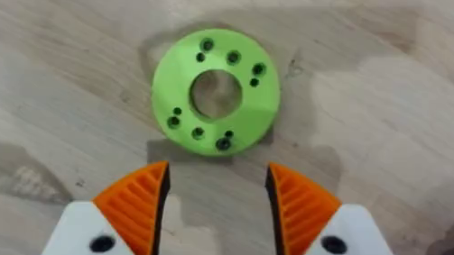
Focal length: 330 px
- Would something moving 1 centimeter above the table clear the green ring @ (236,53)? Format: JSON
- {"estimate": false}
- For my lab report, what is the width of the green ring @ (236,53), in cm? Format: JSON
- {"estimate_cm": 8.6}
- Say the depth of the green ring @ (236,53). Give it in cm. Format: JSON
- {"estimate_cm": 21.9}
